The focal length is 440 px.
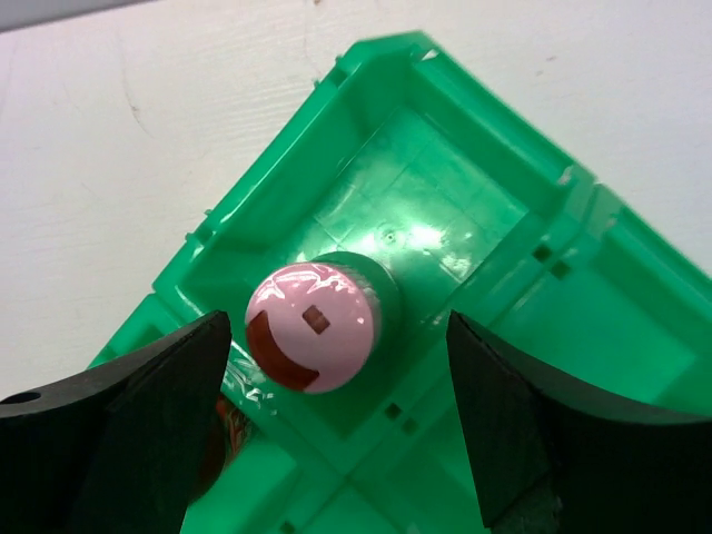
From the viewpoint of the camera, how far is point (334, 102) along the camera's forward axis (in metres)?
0.188

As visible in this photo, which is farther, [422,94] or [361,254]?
[361,254]

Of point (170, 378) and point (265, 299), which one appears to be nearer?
point (170, 378)

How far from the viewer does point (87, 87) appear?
0.918 ft

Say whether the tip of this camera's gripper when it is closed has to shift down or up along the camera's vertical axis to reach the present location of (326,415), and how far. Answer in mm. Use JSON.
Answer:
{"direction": "down", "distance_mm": 45}

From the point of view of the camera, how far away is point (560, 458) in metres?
0.068

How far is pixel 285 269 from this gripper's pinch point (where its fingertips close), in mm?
27

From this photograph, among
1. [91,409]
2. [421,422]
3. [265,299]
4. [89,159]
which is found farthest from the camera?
[89,159]

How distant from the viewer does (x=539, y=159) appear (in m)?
0.210

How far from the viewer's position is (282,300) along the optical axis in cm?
15.6

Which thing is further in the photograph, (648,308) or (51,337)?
(51,337)

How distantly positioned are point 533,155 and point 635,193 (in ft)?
0.269

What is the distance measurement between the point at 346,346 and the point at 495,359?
0.065 meters

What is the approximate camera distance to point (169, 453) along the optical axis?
4.09 inches

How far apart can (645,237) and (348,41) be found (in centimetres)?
19.7

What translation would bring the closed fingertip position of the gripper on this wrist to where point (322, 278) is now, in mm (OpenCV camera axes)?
(-6, -15, 4)

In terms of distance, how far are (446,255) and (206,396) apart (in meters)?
0.167

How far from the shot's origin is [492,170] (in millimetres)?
243

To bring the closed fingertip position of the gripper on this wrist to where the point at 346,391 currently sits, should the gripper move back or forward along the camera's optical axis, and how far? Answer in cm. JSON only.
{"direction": "forward", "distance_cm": 5.6}

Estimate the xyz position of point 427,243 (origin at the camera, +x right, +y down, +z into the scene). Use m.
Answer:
(0.042, -0.018, 0.257)

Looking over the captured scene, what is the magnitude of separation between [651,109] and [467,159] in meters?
0.106

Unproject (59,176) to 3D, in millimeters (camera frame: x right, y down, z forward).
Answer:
(-195, -64, 283)

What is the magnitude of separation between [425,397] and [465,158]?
0.470ft

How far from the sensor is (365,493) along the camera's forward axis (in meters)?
0.185

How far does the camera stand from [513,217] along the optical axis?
0.824ft

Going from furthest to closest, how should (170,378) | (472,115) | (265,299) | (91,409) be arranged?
1. (472,115)
2. (265,299)
3. (170,378)
4. (91,409)

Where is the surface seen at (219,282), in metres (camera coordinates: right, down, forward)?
(-0.068, 0.004, 0.218)
